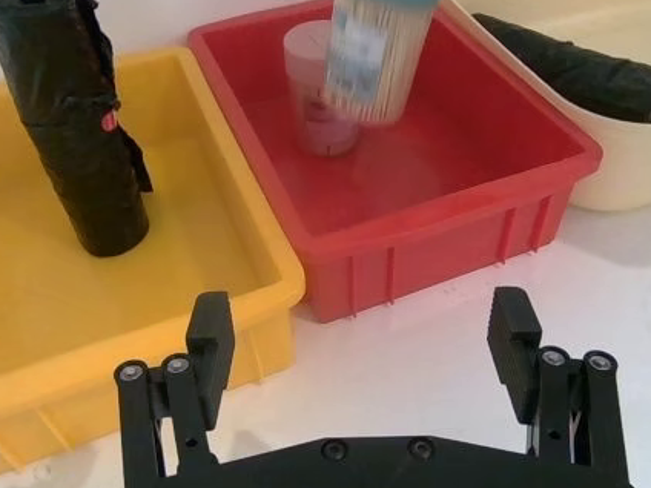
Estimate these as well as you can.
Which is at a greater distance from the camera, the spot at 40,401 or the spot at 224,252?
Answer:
The spot at 224,252.
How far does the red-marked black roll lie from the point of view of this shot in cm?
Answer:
31.4cm.
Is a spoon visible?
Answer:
No.
